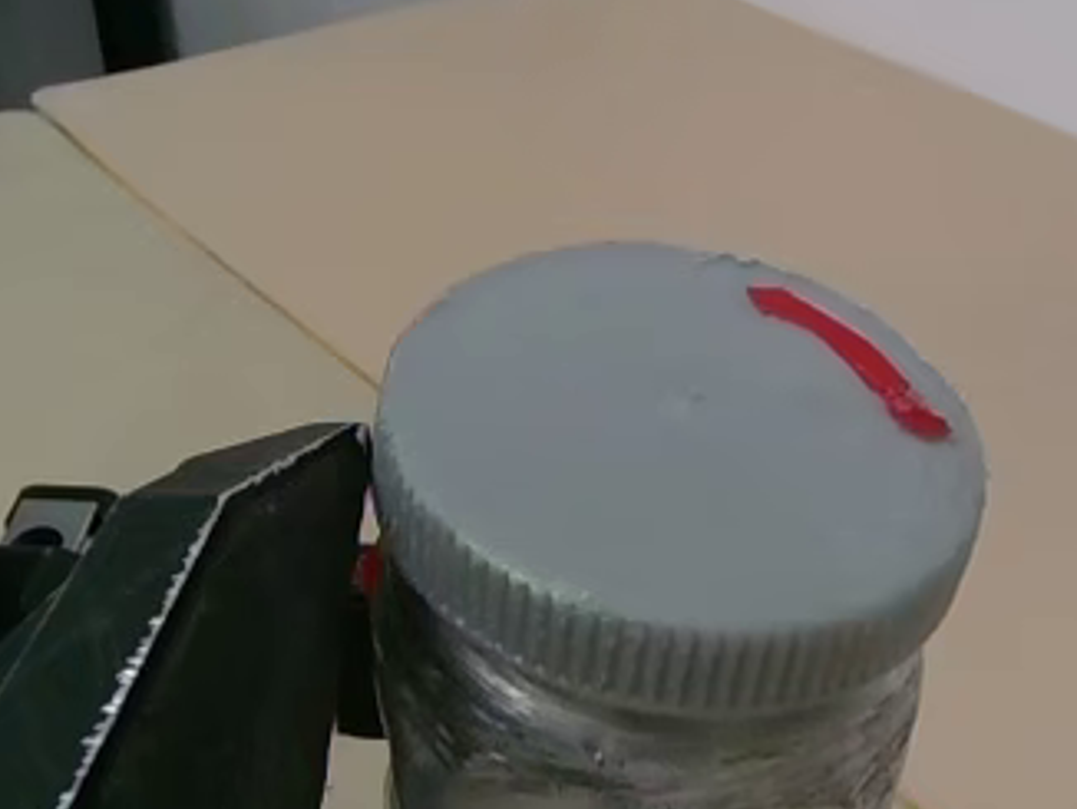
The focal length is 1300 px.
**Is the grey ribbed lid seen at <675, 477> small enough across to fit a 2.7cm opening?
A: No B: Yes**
A

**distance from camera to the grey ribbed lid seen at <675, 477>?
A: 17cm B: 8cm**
B

